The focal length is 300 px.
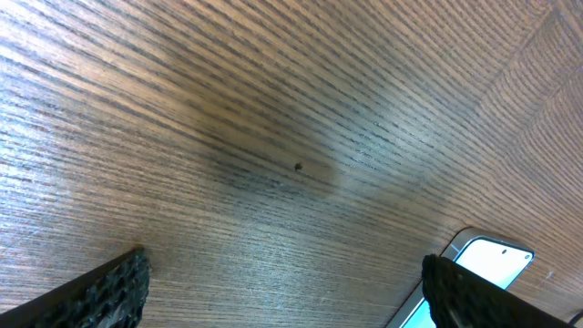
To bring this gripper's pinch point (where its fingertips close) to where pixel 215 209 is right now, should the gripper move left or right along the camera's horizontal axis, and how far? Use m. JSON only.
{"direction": "left", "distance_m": 0.024}

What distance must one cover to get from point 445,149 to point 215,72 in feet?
0.32

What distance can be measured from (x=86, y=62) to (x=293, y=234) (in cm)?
8.5

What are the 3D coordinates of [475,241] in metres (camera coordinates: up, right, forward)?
(-0.039, 0.094, 0.149)

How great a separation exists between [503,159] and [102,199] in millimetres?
165

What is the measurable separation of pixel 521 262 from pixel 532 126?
0.09 meters

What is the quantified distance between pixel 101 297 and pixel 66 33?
0.207 feet

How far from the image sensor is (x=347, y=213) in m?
0.12

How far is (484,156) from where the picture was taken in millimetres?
133

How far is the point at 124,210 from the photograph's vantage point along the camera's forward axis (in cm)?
8.8

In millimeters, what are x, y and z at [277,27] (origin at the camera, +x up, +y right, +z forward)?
(37, -4, 79)

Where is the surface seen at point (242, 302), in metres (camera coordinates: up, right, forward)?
(-0.058, -0.021, 0.123)

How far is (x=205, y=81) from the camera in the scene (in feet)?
0.26

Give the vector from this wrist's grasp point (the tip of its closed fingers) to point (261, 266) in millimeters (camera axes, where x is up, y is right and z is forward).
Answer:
(-7, -11, 22)

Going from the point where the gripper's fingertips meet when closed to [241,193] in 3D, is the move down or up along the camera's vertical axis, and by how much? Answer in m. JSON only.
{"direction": "up", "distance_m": 0.024}

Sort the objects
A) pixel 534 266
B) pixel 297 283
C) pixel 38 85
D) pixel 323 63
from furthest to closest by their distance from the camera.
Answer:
pixel 534 266
pixel 297 283
pixel 323 63
pixel 38 85

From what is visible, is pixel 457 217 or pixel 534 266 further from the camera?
pixel 534 266

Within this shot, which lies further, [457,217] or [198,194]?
[457,217]

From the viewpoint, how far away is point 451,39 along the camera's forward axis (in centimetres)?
9.9

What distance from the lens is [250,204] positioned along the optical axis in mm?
102

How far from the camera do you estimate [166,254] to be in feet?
0.33

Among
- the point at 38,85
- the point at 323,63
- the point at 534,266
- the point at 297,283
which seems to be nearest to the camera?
the point at 38,85

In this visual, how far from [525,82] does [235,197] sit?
12.5cm

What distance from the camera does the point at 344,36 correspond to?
87 millimetres

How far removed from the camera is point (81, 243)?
88 mm

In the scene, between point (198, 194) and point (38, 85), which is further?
point (198, 194)

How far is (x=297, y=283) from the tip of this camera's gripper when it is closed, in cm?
3.9
